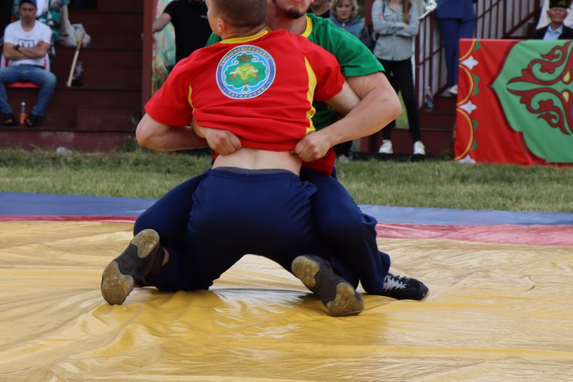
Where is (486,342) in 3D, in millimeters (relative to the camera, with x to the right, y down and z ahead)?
(452, 343, 2434)

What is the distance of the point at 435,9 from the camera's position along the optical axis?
10.2 metres

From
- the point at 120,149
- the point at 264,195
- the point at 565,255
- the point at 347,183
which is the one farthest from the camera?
the point at 120,149

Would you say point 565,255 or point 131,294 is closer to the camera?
point 131,294

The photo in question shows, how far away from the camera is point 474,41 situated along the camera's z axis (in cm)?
860

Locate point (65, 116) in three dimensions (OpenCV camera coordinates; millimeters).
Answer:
(-1999, -678, 9510)

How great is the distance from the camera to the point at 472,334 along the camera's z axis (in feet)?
8.26

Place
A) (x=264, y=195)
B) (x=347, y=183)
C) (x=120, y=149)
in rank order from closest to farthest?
(x=264, y=195), (x=347, y=183), (x=120, y=149)

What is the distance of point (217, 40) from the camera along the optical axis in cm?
316

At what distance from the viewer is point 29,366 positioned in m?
2.11

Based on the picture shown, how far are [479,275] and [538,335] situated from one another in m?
0.90

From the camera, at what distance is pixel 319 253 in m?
2.84

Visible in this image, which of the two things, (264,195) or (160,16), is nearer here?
(264,195)

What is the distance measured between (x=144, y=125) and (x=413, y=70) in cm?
712

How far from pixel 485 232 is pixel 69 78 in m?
6.07

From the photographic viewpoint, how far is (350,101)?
9.70 feet

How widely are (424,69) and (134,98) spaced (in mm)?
2838

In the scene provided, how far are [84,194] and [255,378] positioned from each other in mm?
4460

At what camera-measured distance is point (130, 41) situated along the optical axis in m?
10.4

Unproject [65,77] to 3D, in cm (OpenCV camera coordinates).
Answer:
(-209, -108, 994)

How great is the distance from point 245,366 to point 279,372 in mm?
84

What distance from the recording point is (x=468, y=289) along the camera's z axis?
318cm

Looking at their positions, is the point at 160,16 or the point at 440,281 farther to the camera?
the point at 160,16
